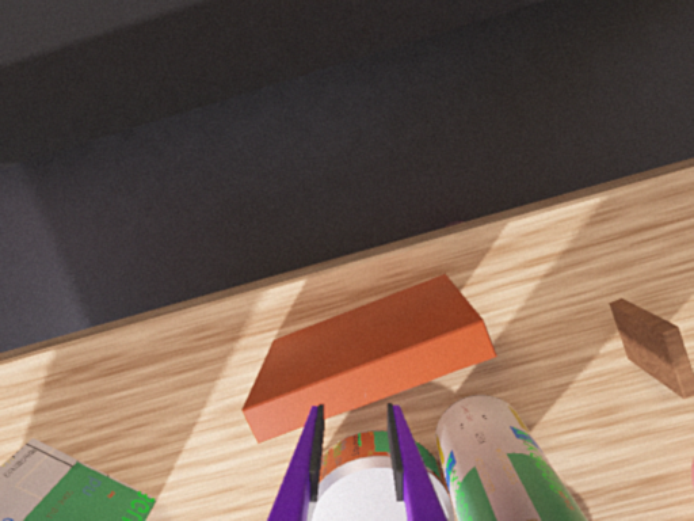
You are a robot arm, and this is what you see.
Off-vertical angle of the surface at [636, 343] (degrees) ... 0°
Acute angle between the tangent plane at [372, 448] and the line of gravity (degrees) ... 0°
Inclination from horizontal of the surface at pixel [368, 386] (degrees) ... 0°
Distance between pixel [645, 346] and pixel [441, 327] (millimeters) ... 128 mm
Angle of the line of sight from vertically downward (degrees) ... 11°
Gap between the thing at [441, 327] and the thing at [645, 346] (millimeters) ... 88 mm
